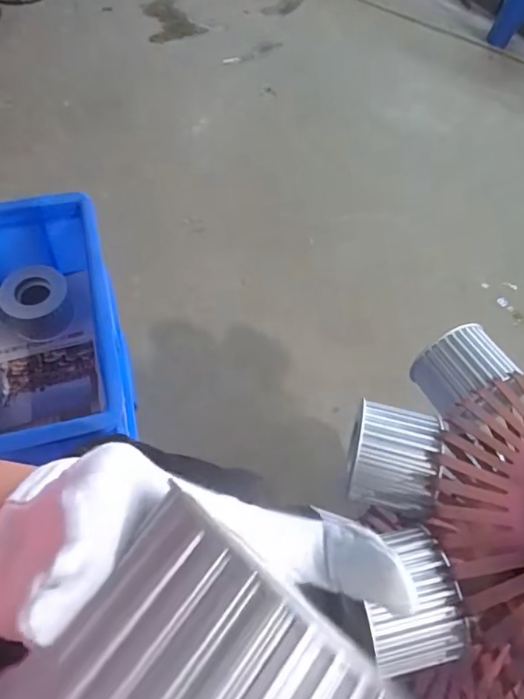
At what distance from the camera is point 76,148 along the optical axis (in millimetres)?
1091

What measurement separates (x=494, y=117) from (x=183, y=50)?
0.863m

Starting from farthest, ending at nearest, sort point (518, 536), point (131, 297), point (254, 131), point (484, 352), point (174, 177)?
point (254, 131) > point (174, 177) > point (131, 297) > point (484, 352) > point (518, 536)

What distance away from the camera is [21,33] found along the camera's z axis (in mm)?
1173

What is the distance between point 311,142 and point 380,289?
0.535 meters

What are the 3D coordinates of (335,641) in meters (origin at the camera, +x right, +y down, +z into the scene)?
(0.014, 0.055, 0.106)

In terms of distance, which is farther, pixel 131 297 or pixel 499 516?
pixel 131 297

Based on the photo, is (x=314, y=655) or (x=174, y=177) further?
(x=174, y=177)

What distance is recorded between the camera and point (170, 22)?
4.227ft

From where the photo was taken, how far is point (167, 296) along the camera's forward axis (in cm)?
88.2

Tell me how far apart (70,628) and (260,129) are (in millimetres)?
1206

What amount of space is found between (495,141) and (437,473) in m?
1.182

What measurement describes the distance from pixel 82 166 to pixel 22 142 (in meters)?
0.143

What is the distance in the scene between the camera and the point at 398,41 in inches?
53.10

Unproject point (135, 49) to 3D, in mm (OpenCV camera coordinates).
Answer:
(-352, -840, 1263)

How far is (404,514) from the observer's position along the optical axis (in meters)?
0.375

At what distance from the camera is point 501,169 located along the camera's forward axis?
1.208 metres

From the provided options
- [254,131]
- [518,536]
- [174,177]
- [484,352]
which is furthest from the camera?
[254,131]

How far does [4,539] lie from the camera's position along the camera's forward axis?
7.36 inches

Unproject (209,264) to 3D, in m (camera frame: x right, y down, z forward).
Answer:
(-0.096, -0.164, 0.890)

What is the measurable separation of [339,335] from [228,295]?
212 mm

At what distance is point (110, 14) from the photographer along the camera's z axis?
4.427ft

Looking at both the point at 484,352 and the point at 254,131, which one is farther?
the point at 254,131
